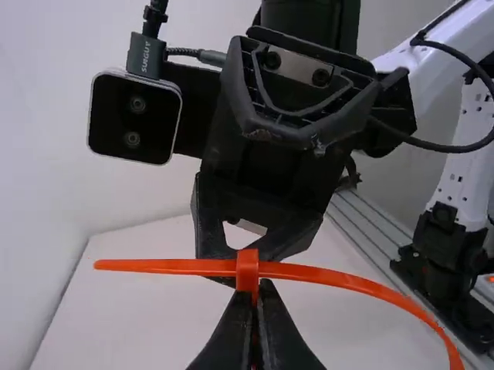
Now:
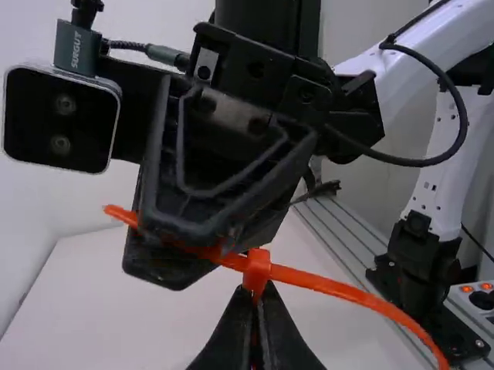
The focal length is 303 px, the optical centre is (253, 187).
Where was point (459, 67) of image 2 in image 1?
[488, 60]
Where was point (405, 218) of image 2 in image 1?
[430, 209]
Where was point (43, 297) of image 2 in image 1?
[81, 290]
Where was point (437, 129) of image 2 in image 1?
[462, 122]
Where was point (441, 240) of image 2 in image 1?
[467, 230]
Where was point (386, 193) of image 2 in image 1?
[407, 185]
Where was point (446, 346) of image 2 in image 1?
[473, 334]
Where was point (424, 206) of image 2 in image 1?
[450, 198]
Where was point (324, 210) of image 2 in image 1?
[345, 203]
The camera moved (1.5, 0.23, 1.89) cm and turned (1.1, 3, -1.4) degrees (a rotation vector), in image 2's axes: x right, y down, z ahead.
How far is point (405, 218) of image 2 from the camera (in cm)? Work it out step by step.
Match in image 1: (430, 209)
Lens distortion: small
With the camera's turn undone = (430, 209) rotated by (-1.1, -3, 1.4) degrees = (409, 218)
Parallax in x = 409 − 405 = 4 px, too small to triangulate
Estimated depth ≈ 43.2 cm
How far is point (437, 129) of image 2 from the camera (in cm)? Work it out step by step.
Match in image 1: (462, 122)
Lens distortion: small
With the camera's turn undone = (462, 122) rotated by (-1.1, -3, 1.4) degrees = (440, 135)
Parallax in y = 135 − 129 = 6 px, too small to triangulate
Estimated depth ≈ 38.6 cm
